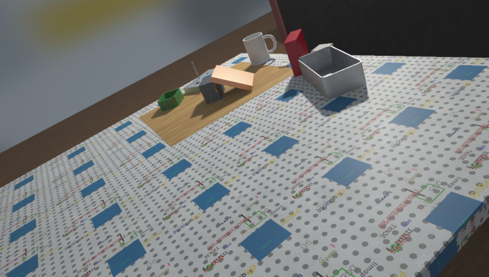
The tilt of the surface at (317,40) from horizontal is 90 degrees.
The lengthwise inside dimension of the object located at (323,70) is 0.191 m.
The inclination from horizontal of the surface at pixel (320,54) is 90 degrees.
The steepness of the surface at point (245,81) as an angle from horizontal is 32 degrees.
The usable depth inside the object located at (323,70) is 0.051 m.
